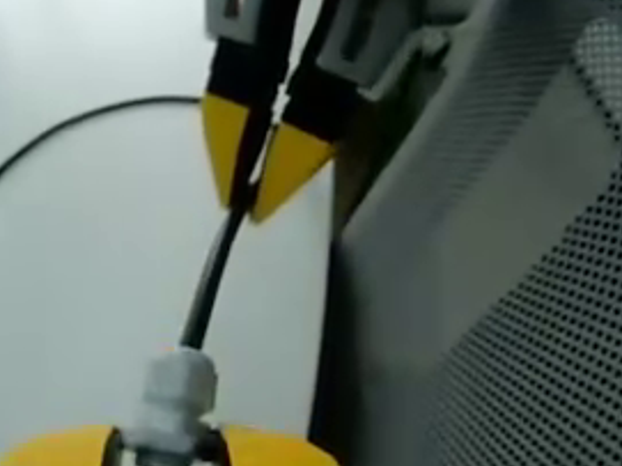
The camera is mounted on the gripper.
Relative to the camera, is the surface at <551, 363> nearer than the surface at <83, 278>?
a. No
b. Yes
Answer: b
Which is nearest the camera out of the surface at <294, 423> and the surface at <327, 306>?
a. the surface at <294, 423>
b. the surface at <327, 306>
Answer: a
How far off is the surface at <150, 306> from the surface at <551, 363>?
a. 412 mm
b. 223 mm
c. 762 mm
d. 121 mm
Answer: b
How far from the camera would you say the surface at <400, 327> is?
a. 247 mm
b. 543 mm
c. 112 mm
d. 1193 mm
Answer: a
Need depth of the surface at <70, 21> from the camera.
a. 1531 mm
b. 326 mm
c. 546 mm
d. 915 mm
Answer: c
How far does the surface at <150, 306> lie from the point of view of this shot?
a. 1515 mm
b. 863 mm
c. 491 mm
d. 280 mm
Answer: d
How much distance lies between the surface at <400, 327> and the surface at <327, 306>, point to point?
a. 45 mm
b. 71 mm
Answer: b
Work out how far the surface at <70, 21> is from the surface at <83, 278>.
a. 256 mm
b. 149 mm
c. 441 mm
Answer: c
